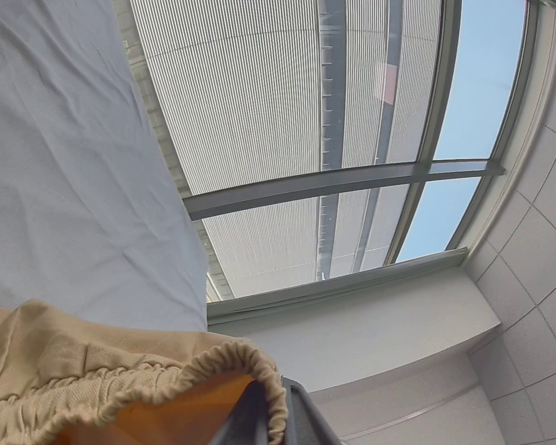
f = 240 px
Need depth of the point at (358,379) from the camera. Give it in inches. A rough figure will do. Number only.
61

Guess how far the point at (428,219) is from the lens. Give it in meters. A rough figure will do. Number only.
1.98

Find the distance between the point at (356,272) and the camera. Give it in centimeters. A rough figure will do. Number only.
215

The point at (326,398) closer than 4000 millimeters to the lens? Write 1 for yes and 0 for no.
1

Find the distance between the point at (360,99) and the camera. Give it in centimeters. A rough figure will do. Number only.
126

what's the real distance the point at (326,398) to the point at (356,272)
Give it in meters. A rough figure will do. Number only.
1.21

